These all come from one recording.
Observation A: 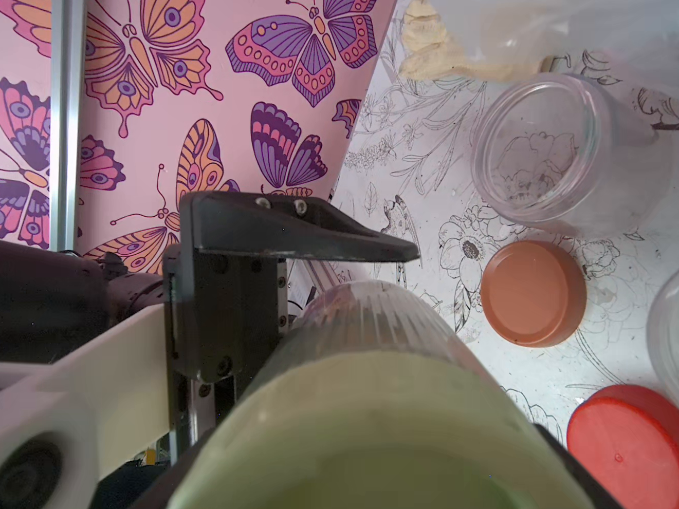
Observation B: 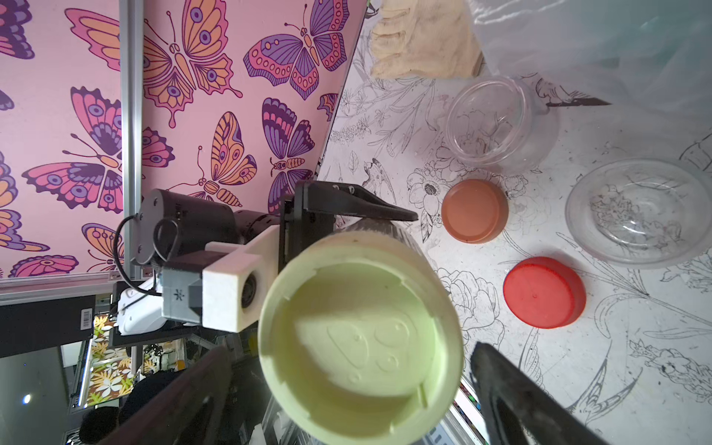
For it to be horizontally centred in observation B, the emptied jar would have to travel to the left.
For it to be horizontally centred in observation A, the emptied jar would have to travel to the left.
